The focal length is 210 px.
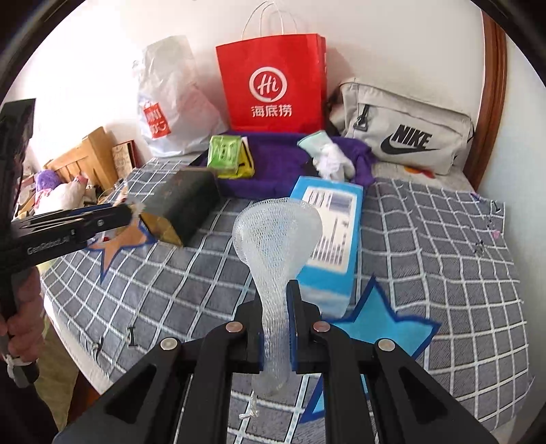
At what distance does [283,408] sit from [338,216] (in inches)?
8.02

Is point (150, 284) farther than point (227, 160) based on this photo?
No

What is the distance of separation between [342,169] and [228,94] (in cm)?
33.8

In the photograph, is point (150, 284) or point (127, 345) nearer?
point (127, 345)

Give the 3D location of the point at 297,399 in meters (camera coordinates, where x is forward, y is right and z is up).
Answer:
(0.148, 0.018, -0.152)

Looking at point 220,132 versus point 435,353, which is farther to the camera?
point 220,132

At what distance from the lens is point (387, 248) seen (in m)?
0.253

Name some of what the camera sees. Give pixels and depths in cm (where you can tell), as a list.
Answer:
- white foam mesh sleeve (276, 239)
- blue tissue pack (332, 239): 20.1 cm

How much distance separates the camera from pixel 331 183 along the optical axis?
0.260 m

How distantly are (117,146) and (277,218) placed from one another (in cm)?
100.3

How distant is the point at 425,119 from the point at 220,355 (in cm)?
50.4

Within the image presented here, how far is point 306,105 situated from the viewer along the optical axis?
39.2 cm

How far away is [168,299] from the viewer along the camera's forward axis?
0.227 metres

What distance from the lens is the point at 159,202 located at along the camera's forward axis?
0.262 metres

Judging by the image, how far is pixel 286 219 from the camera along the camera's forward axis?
4.97 inches

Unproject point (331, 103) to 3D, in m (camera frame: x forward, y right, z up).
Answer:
(0.431, 0.130, 0.314)

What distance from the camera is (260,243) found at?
117mm

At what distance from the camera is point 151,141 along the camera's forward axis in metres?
0.475
